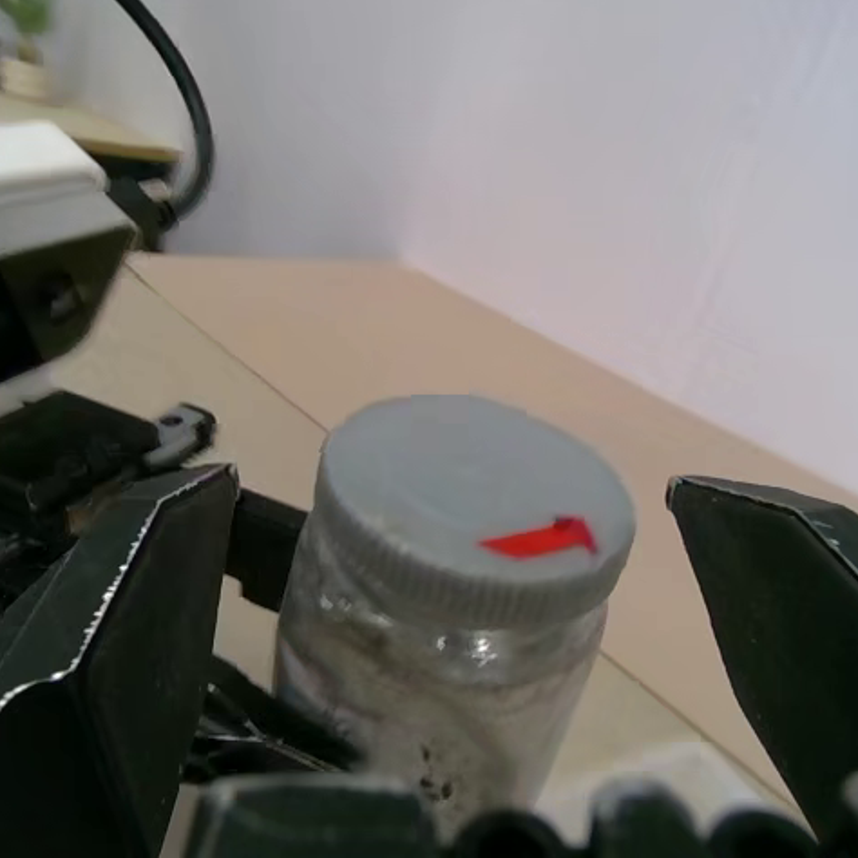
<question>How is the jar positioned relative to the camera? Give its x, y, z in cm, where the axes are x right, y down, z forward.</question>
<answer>0.9, 1.6, 9.5</answer>
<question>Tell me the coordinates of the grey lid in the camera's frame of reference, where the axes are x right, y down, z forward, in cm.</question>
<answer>0.4, 0.8, 10.4</answer>
